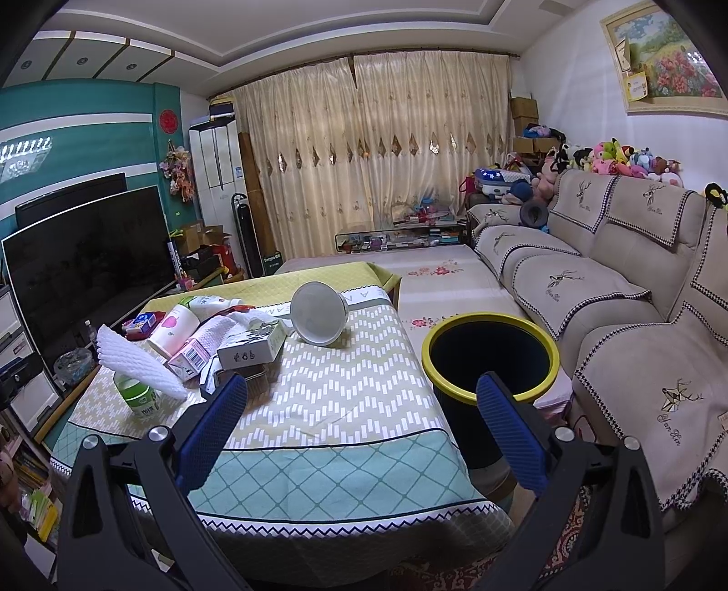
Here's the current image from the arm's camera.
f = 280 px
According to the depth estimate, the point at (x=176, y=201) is 2.14 m from the camera.
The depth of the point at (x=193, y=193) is 2.24 m.
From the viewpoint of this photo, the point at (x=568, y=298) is 0.88 m away.
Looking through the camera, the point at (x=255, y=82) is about 2.28 m away.
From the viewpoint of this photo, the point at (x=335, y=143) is 2.63 m away.
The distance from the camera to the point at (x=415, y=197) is 2.83 m.
